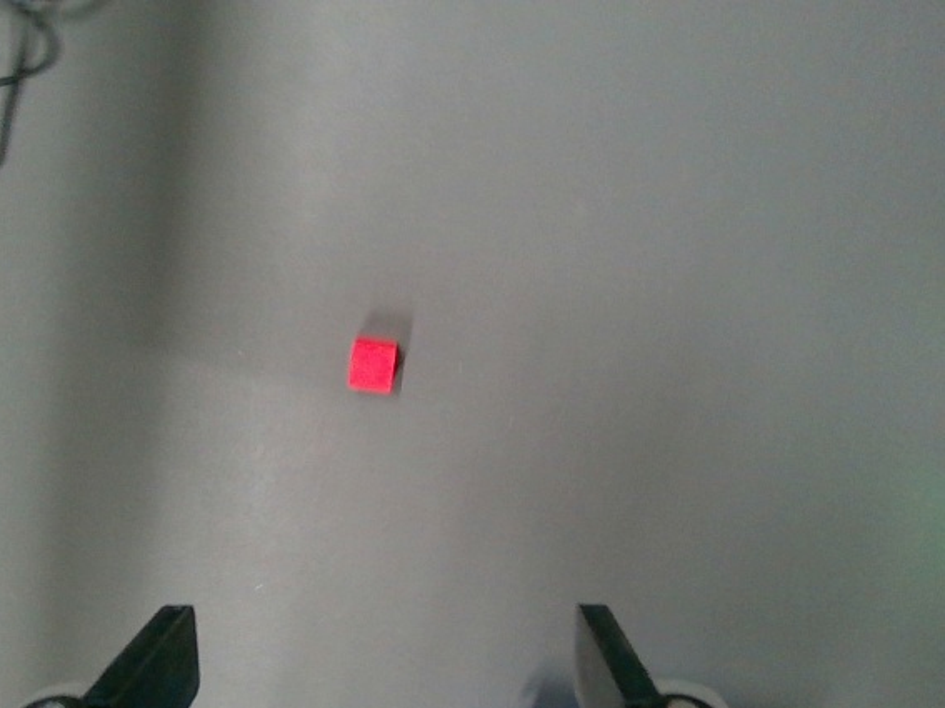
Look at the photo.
Could you estimate how far the red cube at x=372, y=365 is from the camera in inches? Reply in plain English.
Answer: From where the picture was taken, the red cube at x=372, y=365 is about 21.2 inches away.
How much jaw opening does the red cube at x=372, y=365 require in inches? Reply in plain English.
Answer: Measured across, the red cube at x=372, y=365 comes to 1.5 inches.
